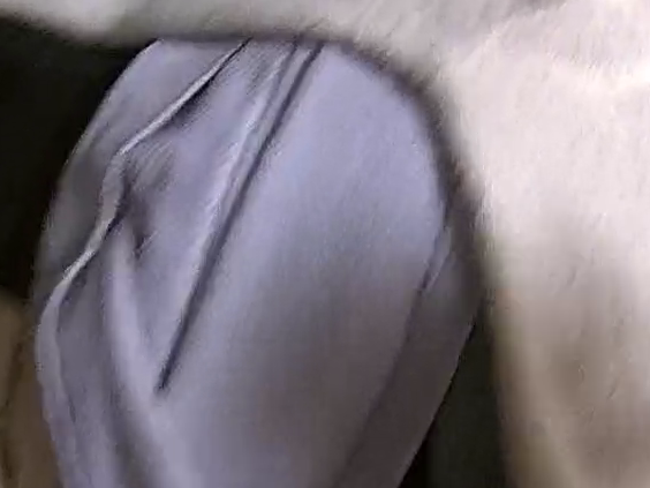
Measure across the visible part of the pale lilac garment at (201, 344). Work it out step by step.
Actual size ≈ 15.8 cm
Edge pixels: (38, 263), (415, 451)
Size in the image = sqrt((415 - 38)^2 + (451 - 263)^2) = 421 px
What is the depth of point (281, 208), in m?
0.287
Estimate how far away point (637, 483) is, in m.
0.266
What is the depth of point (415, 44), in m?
0.285
